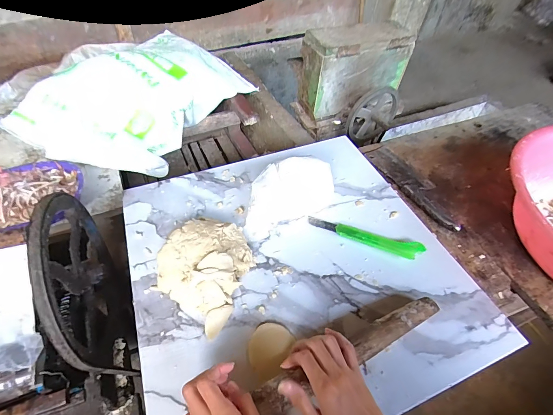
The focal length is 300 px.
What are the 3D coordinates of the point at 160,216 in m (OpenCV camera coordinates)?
(-0.208, 0.016, 0.545)

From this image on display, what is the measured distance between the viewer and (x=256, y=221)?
21.05 inches

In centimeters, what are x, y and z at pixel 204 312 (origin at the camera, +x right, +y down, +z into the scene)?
(-10.1, 14.7, 42.1)

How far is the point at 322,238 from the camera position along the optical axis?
20.33 inches

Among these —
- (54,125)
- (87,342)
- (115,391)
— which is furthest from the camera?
(54,125)

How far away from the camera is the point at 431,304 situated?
1.362ft

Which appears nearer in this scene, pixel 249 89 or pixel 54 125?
pixel 54 125

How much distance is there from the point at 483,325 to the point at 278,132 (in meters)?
0.86

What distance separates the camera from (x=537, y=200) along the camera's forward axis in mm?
624

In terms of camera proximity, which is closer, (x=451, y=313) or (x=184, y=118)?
(x=451, y=313)

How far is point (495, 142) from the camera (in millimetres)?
722

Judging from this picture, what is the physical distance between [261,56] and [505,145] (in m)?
1.21

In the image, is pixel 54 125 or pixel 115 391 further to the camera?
pixel 54 125

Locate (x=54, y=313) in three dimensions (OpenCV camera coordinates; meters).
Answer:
(-0.251, 0.120, 0.342)

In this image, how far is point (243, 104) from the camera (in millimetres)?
1027

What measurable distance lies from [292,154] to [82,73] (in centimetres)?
67.8

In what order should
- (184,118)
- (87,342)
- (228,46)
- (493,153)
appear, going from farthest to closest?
1. (228,46)
2. (184,118)
3. (493,153)
4. (87,342)

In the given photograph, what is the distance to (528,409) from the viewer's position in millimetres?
1155

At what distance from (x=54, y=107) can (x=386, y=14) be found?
1.63 metres

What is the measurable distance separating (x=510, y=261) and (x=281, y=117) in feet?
2.74

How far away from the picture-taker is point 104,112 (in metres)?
0.88

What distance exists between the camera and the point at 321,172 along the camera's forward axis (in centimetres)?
54.1

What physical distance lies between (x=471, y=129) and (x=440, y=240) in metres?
0.39
